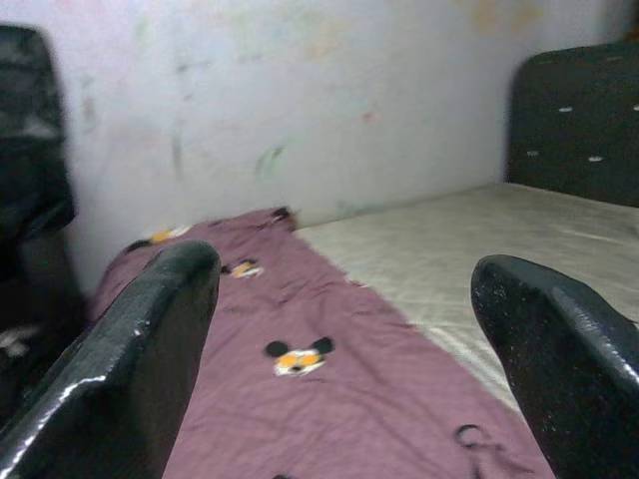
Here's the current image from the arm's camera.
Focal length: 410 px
Would the spot at pixel x=255, y=354 be more than 130 cm from the camera in this shot? Answer: nope
What distance is the spot at pixel x=189, y=339 from the camera at? Answer: 8.1 cm
Tell me the distance between the spot at pixel x=121, y=298 and the spot at pixel x=189, y=339. Answer: 1.7 cm
I need the actual distance from the spot at pixel x=326, y=354 to the spot at pixel x=508, y=408, not the on-screen one. Answer: 31.5 cm
